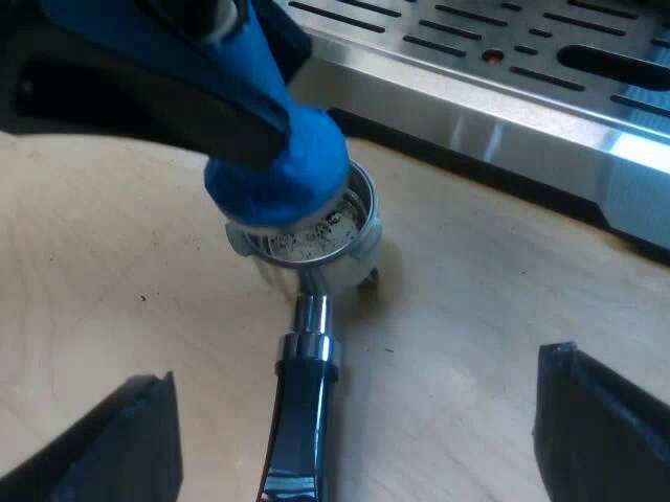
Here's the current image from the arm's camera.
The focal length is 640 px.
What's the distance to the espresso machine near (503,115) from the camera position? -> Approximately 29.9 cm.
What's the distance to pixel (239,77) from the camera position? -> Approximately 17.5 cm.
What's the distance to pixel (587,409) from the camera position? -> Approximately 9.2 cm.
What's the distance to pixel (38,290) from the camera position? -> Approximately 34.3 cm.
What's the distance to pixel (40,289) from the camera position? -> Approximately 34.3 cm.
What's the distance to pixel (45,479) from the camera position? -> Approximately 7.1 cm.
